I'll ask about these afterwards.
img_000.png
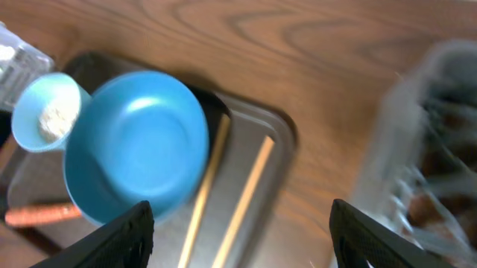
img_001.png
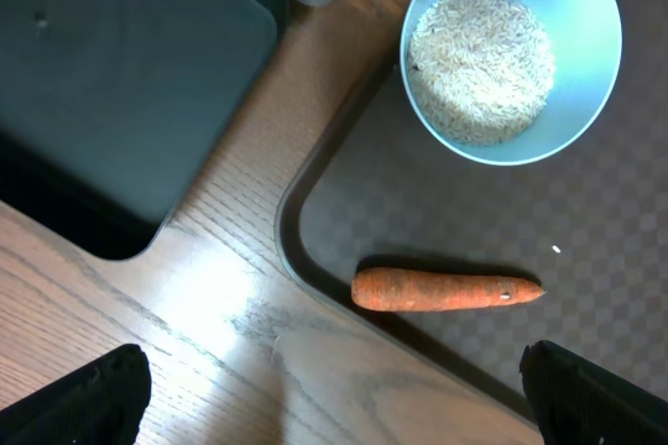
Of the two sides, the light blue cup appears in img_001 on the right.
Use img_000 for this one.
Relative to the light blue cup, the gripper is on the right.
